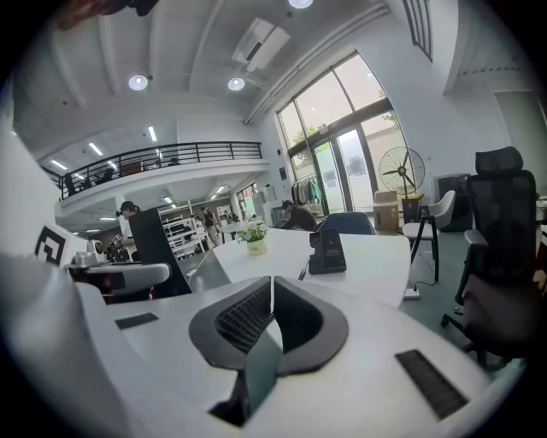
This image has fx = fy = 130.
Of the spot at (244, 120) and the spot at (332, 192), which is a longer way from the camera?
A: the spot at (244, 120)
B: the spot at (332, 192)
A
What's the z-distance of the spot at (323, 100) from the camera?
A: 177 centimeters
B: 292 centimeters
B
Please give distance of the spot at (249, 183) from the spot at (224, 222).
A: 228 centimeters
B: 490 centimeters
A
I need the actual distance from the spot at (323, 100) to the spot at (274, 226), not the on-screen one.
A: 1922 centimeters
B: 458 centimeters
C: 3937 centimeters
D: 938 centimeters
B
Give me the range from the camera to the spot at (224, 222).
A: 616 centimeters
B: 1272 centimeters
A
